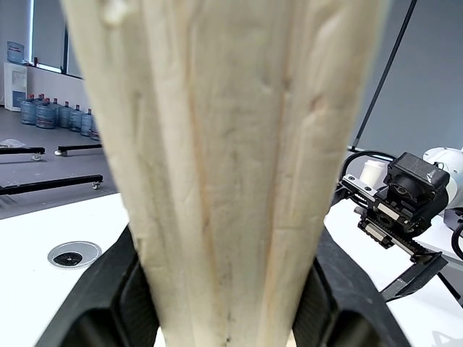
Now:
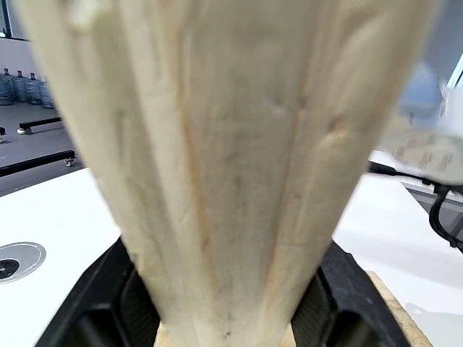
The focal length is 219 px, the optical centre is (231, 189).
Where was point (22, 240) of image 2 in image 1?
[81, 239]
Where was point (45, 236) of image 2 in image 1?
[101, 238]
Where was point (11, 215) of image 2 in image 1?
[74, 219]
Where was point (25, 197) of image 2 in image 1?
[85, 207]
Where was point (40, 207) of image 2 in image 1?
[97, 216]
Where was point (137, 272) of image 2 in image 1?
on the gripper
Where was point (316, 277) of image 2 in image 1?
on the gripper
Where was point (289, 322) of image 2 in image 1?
on the gripper
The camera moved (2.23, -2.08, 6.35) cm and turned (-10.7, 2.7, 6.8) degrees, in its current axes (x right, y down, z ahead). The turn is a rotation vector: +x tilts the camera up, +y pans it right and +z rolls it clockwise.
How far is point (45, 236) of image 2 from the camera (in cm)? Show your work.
In image 1: (101, 238)
Lens distortion: small
With the camera's turn undone = (101, 238) rotated by (10.7, -2.7, -6.8) degrees = (95, 213)
Shift in x = 95 - 45 = 50 px
Pixels from centre = 95 - 231 = -136 px
Depth = (focal length × move right - pixels from centre × move ahead) / shift = (219 × 2.23 - (-136) × 6.35) / 50 = (488.37 - (-863.6)) / 50 = 1351.97 / 50 = 27.0 cm
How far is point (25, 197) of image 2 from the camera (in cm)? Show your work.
In image 1: (85, 207)
Lens distortion: small
With the camera's turn undone = (85, 207) rotated by (10.7, -2.7, -6.8) degrees = (71, 184)
Shift in x = 71 - 25 = 46 px
Pixels from centre = 71 - 231 = -160 px
Depth = (focal length × move right - pixels from centre × move ahead) / shift = (219 × 2.23 - (-160) × 6.35) / 46 = (488.37 - (-1016)) / 46 = 1504.37 / 46 = 32.7 cm
